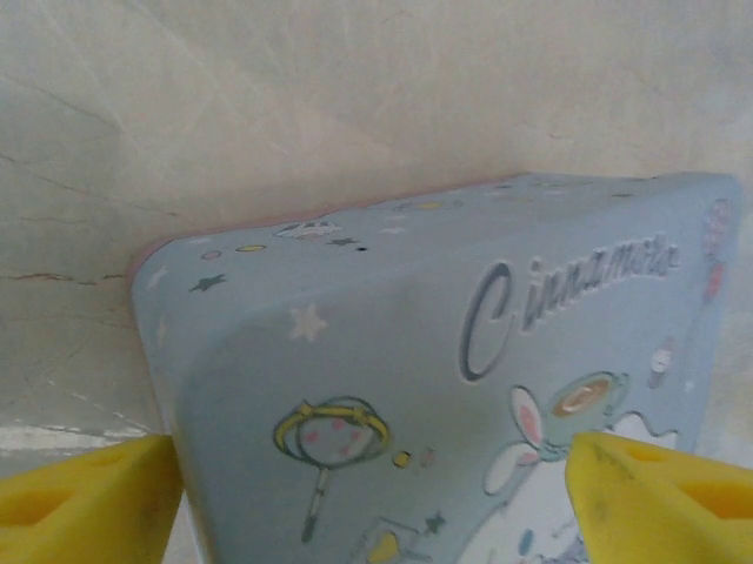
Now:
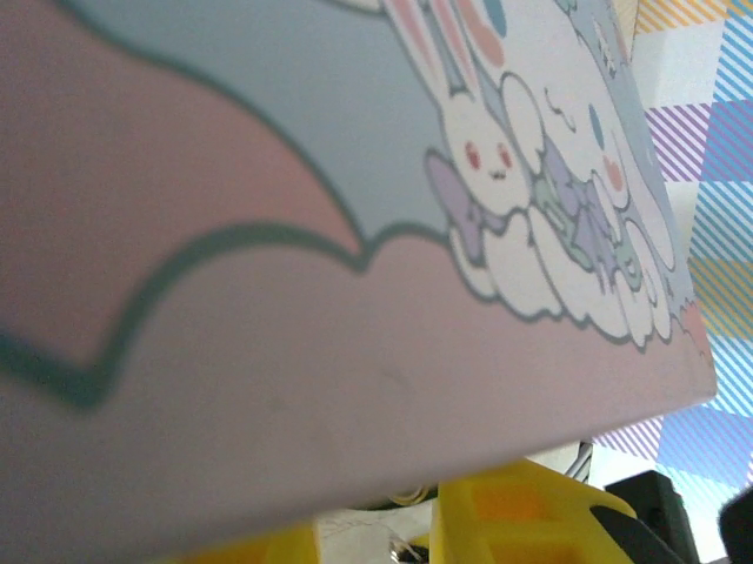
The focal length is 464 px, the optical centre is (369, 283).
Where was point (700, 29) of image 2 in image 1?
out of view
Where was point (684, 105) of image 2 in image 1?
out of view
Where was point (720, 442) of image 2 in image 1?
out of view
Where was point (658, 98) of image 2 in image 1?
out of view
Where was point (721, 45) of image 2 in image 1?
out of view
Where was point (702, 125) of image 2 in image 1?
out of view
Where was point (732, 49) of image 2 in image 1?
out of view
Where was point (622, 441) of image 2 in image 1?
out of view
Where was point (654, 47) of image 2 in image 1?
out of view
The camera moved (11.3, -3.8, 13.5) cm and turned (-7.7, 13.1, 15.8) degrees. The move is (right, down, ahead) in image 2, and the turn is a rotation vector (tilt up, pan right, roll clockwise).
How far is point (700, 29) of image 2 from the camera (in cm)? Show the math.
Same point in image 1: out of view, so can't triangulate
Estimated depth ≈ 52.3 cm
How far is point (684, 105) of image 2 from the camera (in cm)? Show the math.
Same point in image 1: out of view, so can't triangulate
Estimated depth ≈ 53.7 cm
